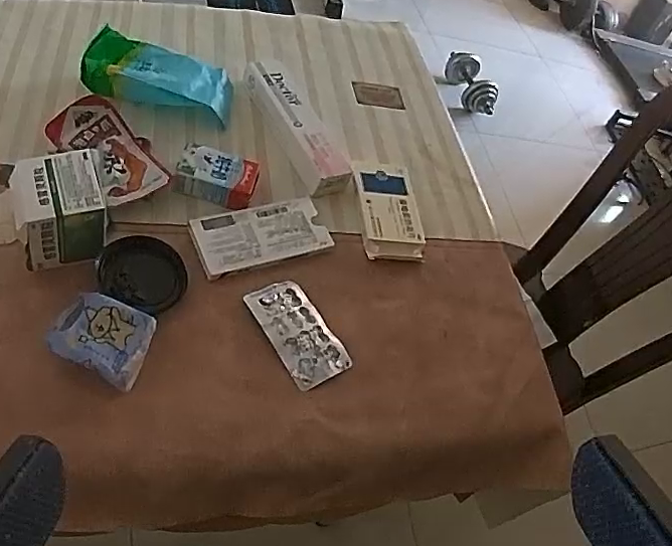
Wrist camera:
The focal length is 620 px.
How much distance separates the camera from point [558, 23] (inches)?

Around 112.0 in.

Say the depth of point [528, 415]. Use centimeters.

61.9 cm, roughly.

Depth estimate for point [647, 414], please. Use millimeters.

Close to 1629 mm.

